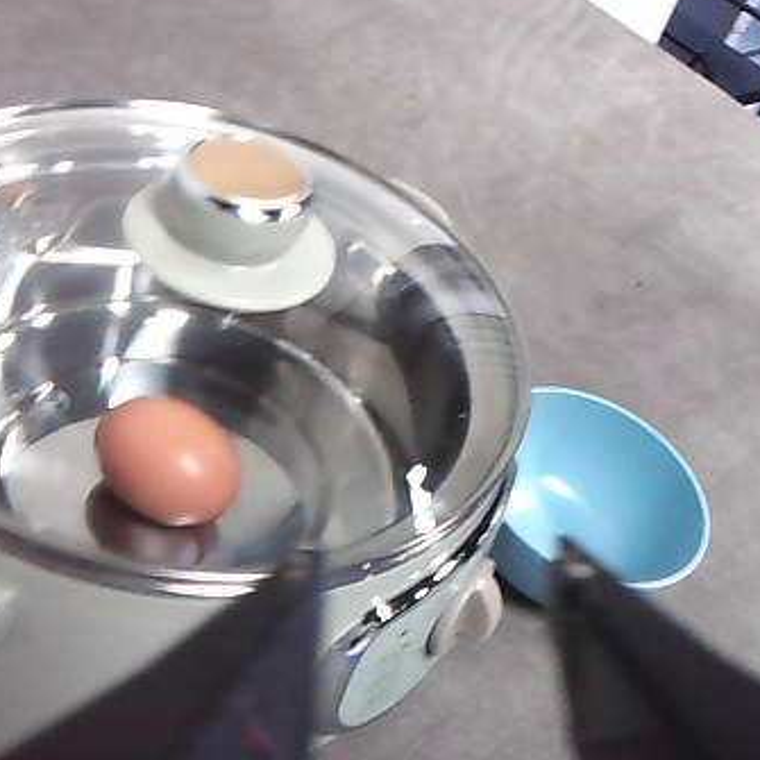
How far in front of the tool tip does the brown egg at column 166, row 459 sit along the gripper's pointing direction, ignoring sideways offset?
(1) 22.2 centimetres (2) 37.6 centimetres
1
Is the gripper currently to the right of the lid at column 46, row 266, so that it must move left?
(1) No (2) Yes
2
Should the hand be moved left or right to match up with the brown egg at column 166, row 459?
(1) right (2) left
2
the depth at the lid?
(1) 136.0 centimetres (2) 22.0 centimetres (3) 40.4 centimetres (4) 74.1 centimetres
3
